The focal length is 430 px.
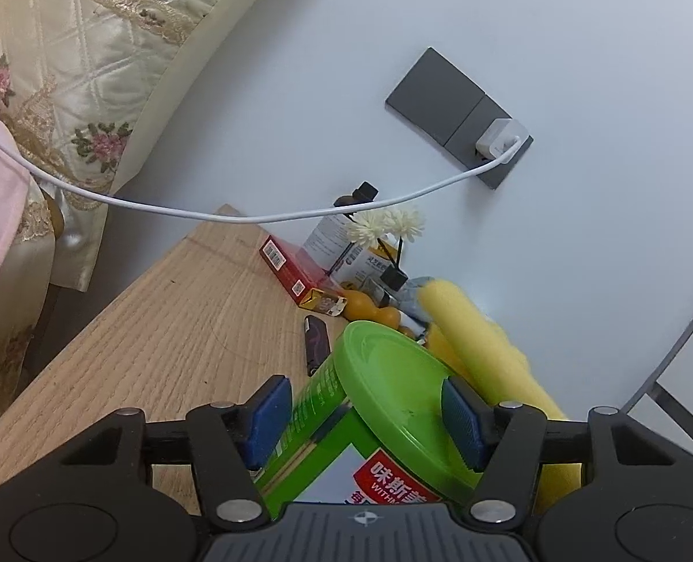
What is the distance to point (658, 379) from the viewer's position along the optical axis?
0.580 m

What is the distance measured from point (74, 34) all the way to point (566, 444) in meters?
0.434

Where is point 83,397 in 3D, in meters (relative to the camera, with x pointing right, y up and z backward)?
(-0.102, -0.045, -0.140)

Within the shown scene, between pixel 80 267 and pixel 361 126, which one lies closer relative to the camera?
pixel 80 267

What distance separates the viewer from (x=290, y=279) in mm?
376

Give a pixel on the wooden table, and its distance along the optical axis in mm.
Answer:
[168, 323], 221 mm

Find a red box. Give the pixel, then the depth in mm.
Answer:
[292, 268], 378 mm

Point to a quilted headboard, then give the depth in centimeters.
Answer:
(82, 12), 26.9 centimeters

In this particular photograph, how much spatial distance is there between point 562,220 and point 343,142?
11.64 inches

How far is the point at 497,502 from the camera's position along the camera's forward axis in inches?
2.39

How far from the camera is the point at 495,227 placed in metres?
0.505

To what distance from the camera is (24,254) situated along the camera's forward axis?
0.818 feet

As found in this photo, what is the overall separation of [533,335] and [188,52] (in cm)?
54.4

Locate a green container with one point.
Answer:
[347,450]

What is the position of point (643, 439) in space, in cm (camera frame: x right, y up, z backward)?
(6.4, -3.5, -7.3)

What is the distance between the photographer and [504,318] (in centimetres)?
54.7

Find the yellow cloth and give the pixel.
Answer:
(479, 340)

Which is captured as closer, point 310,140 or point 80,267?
point 80,267

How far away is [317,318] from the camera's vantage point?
1.131 feet

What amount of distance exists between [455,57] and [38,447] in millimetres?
503

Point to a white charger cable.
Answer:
[254, 219]

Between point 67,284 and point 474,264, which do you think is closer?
point 67,284

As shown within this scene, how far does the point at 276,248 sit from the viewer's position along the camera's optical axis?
39.7 centimetres
